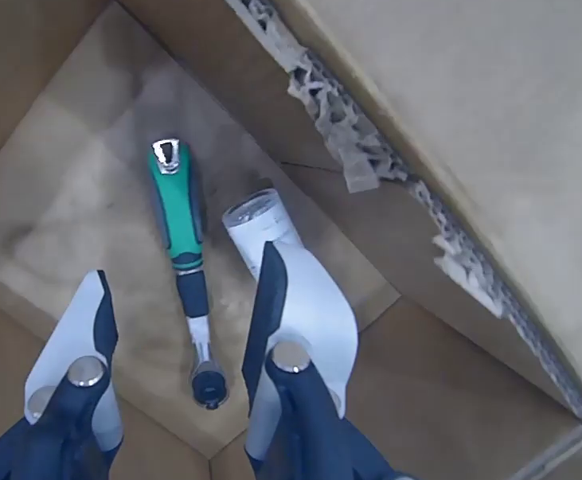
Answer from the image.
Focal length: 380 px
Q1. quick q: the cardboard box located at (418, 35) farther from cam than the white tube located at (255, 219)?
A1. No.

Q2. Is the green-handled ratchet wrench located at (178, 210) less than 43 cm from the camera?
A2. Yes.

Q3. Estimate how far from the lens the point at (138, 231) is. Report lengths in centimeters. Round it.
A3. About 26 cm.

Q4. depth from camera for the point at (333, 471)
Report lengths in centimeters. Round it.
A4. About 7 cm.

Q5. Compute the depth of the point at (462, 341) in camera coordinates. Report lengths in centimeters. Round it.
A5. About 27 cm.

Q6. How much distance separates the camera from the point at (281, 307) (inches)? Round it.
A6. About 4 in.

